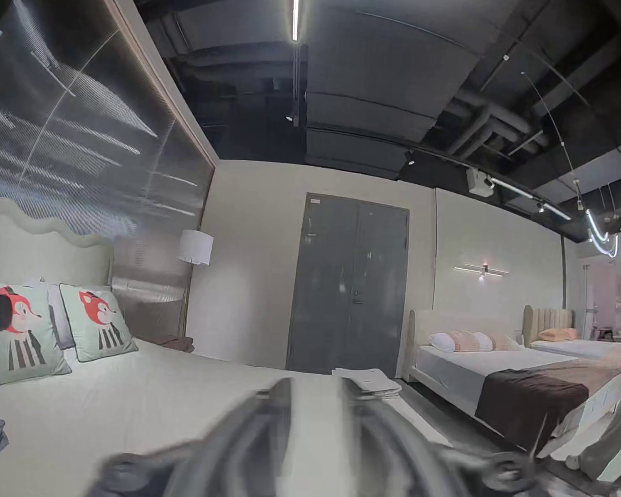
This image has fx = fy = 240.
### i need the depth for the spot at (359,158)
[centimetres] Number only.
297.5

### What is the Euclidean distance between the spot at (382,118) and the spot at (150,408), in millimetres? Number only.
2778

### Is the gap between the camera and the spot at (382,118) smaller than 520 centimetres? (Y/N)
Y

